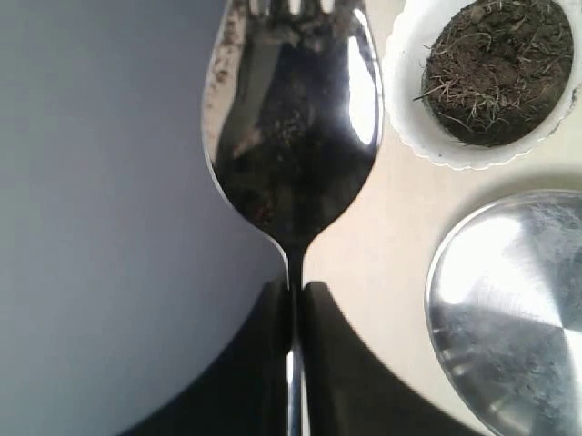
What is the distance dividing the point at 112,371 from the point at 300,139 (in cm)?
72.0

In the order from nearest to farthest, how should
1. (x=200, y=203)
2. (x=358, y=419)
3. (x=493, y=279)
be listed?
(x=358, y=419) → (x=493, y=279) → (x=200, y=203)

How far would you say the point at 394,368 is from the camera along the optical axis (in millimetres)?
439

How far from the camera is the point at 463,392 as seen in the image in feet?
1.215

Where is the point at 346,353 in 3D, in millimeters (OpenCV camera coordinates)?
(10, 28, 81)

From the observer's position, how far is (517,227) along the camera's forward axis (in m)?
0.332

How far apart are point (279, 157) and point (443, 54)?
243 mm

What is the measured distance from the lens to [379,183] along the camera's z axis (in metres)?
0.431

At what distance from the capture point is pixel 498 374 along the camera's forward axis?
0.355 m

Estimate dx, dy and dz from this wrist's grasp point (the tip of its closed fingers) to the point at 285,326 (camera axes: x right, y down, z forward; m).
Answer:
(-0.003, -0.005, -0.025)

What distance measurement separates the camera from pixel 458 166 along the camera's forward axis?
11.12 inches

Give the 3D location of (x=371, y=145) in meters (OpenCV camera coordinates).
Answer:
(0.020, -0.013, 0.108)

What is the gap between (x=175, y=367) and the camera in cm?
77.7

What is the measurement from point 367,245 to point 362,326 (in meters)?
0.086

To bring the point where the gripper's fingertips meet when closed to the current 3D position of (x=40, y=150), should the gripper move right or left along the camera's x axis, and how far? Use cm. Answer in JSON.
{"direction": "left", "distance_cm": 33.9}

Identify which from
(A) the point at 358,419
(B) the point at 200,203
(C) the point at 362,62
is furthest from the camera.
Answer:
(B) the point at 200,203

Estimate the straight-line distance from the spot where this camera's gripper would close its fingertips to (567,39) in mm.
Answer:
236

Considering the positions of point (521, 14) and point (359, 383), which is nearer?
point (359, 383)

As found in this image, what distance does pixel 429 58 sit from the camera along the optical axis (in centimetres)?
31.6

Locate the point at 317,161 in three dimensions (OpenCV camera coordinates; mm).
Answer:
(7, -9, 108)

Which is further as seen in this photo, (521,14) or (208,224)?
(208,224)

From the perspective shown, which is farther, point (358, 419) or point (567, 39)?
point (567, 39)

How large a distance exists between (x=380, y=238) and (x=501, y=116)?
18.2 centimetres

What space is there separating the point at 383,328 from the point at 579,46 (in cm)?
30.2

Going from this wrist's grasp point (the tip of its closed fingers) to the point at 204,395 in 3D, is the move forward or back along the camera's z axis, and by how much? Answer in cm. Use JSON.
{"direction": "back", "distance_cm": 5.2}

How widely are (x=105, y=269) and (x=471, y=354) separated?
53.3 cm

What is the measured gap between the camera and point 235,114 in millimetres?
107
